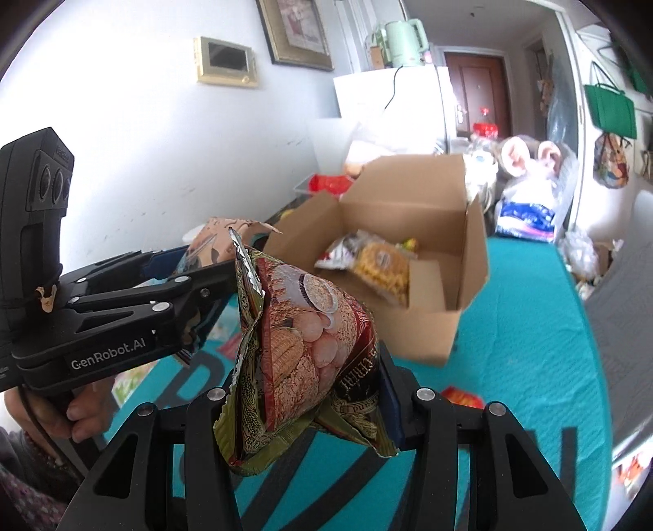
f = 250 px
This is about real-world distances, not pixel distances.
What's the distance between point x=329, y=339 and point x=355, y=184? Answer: Approximately 45.8 cm.
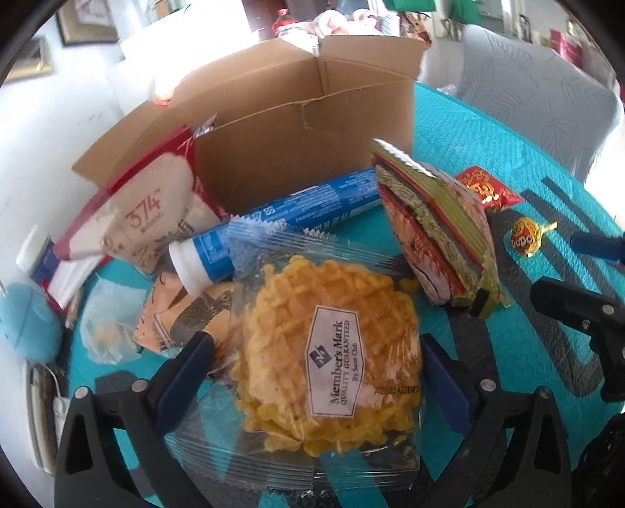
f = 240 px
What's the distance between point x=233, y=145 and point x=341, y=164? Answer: Approximately 7.6 cm.
